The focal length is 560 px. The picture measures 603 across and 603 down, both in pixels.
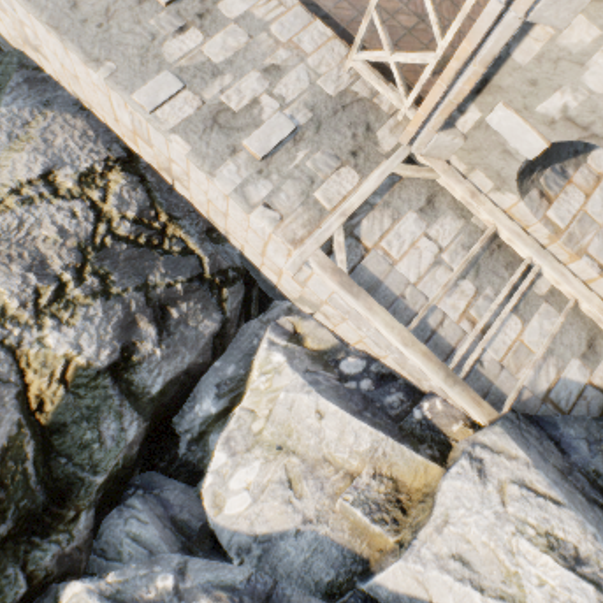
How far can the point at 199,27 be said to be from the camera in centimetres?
774

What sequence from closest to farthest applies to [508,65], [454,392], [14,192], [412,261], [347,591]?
[508,65], [347,591], [454,392], [412,261], [14,192]

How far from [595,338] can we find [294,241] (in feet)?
14.5

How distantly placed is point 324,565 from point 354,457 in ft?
3.78

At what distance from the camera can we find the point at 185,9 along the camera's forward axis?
776 cm

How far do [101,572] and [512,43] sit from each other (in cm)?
744

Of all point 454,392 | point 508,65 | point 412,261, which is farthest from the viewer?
point 412,261

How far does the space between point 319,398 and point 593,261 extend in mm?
4099

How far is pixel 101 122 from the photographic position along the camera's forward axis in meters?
9.11

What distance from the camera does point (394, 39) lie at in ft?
27.5

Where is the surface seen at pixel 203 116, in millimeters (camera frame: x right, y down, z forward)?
(-1308, -2530, 7498)

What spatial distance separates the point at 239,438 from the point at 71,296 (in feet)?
9.59

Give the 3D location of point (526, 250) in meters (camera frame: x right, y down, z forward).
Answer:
(3.17, -0.73, 7.56)

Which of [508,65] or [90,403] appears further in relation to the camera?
[90,403]

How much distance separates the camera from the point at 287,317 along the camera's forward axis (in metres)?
9.09

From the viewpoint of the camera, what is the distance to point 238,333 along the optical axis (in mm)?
9057

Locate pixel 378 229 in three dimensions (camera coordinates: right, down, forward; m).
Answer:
(1.08, -1.01, 7.54)

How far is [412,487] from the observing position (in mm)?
6997

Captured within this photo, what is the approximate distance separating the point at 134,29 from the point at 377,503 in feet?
22.6

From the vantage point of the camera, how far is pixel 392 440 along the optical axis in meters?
7.00

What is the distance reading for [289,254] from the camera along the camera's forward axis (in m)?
7.46

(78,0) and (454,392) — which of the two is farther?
(78,0)

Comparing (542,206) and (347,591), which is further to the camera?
(542,206)
